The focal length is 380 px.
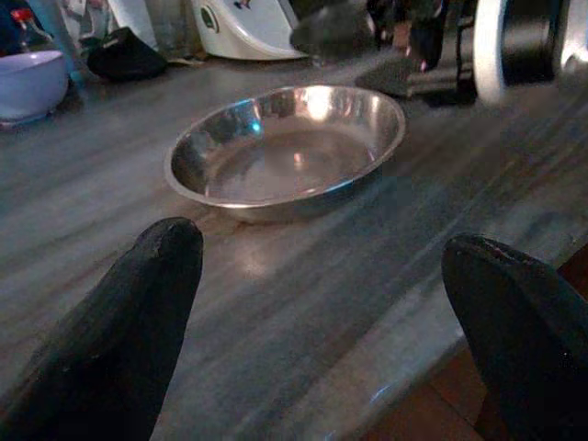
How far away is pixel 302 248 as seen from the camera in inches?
7.37

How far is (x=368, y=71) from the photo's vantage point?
414mm

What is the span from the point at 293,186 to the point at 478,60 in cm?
12.1

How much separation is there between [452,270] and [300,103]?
0.760 feet

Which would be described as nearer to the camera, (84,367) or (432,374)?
(84,367)

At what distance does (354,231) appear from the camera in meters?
0.19

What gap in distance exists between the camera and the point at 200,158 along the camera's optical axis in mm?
271

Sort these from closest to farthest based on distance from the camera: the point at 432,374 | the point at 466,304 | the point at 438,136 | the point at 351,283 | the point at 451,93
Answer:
the point at 466,304 → the point at 432,374 → the point at 351,283 → the point at 451,93 → the point at 438,136

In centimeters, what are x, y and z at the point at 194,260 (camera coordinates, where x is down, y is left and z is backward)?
(1.0, 2.6, -9.5)

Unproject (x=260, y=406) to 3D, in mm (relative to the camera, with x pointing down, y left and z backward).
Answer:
(63, 12, -125)

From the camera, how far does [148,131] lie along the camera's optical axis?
1.186ft

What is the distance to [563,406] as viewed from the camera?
60 millimetres

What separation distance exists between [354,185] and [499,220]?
7.4cm

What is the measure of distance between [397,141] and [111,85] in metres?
0.48

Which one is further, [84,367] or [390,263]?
[390,263]

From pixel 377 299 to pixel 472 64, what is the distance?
0.392 ft

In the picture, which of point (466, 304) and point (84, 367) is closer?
point (84, 367)

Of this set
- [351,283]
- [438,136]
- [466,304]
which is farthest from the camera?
[438,136]

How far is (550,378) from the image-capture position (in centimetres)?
6.2

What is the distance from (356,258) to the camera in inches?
6.94

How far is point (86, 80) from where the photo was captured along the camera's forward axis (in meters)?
0.57

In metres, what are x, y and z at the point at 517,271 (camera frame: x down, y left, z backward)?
(0.010, -0.045, -0.074)

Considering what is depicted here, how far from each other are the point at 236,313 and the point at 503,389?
10.8 cm
